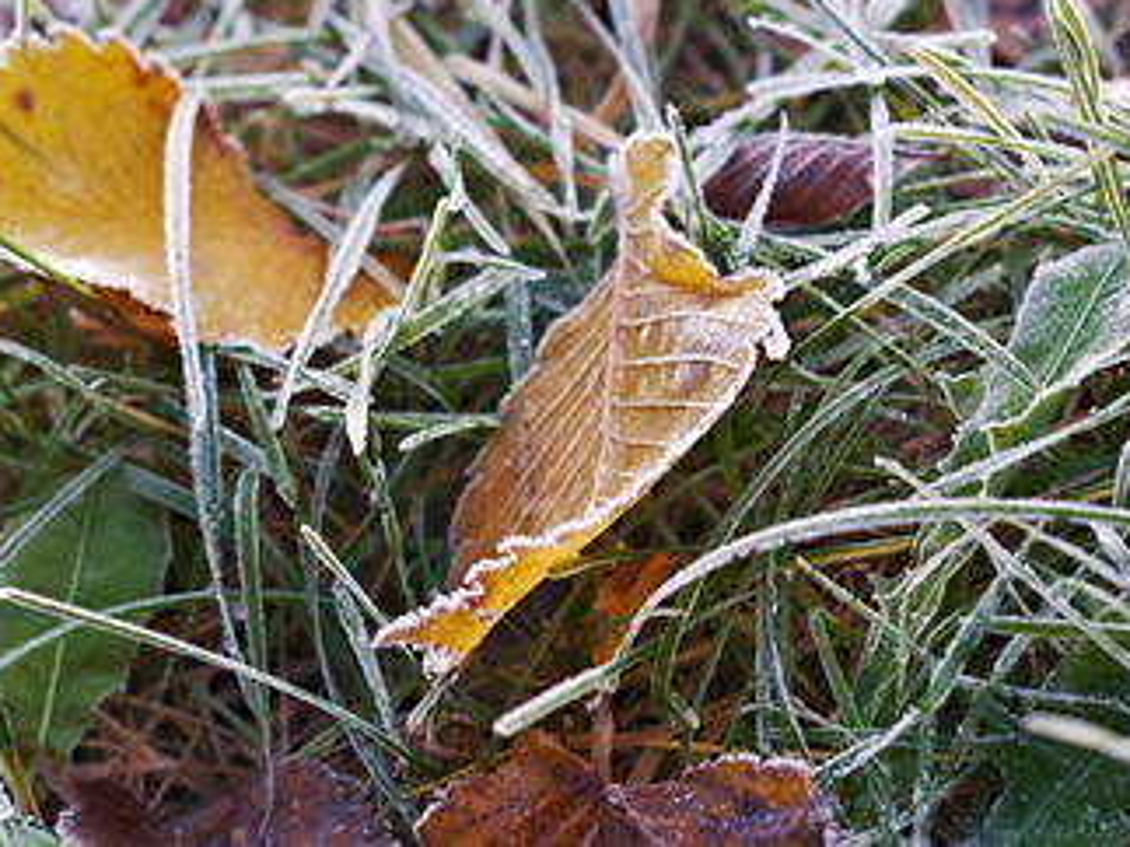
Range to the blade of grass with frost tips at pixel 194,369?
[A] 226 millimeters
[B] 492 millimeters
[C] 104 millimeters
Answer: A
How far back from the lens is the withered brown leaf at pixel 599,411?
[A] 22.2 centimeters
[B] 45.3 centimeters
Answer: A
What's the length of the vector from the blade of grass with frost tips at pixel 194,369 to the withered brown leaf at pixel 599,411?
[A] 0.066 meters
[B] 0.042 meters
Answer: B
